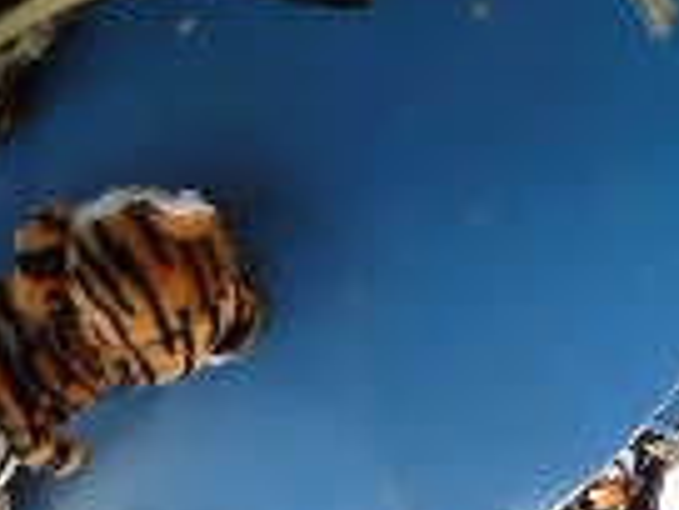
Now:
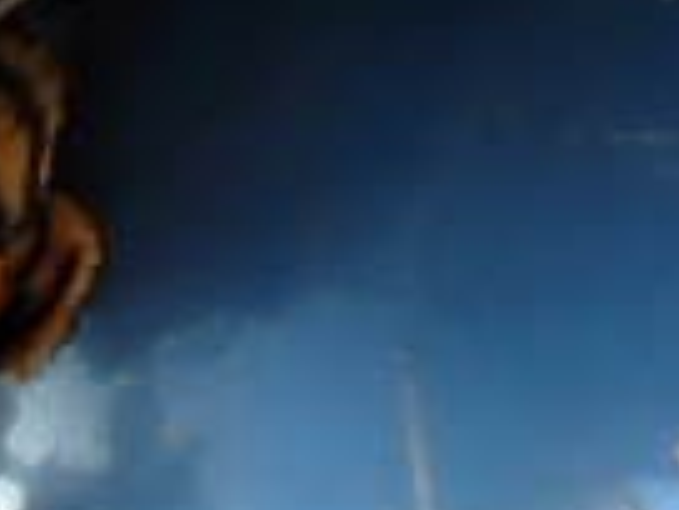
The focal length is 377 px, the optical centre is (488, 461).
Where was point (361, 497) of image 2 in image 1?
[332, 469]
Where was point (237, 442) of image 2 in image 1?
[282, 451]
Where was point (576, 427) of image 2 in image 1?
[411, 422]
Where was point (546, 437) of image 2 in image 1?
[399, 429]
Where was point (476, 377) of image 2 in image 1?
[363, 411]
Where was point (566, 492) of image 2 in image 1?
[421, 454]
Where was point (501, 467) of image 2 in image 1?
[386, 446]
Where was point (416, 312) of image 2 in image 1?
[337, 393]
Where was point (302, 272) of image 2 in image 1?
[300, 388]
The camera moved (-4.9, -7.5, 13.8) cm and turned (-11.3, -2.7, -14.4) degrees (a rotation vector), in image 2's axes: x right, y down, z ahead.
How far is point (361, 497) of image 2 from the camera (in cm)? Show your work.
Match in image 1: (332, 469)
Lens distortion: small
Without the rotation = (332, 469) rotated by (11.3, 2.7, 14.4) degrees = (361, 358)
Disparity in y = 358 - 497 = -139 px
Pixels from centre = 358 - 461 = -103 px
Depth = (focal length × move down - pixels from centre × move ahead) / disparity = (377 × (-7.5) - (-103) × 13.8) / (-139) = (-2827.5 - (-1421.4)) / (-139) = -1406.1 / (-139) = 10.1 cm
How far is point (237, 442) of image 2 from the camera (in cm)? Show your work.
Match in image 1: (282, 451)
Lens distortion: too large to triangulate
Depth ≈ 7.7 cm
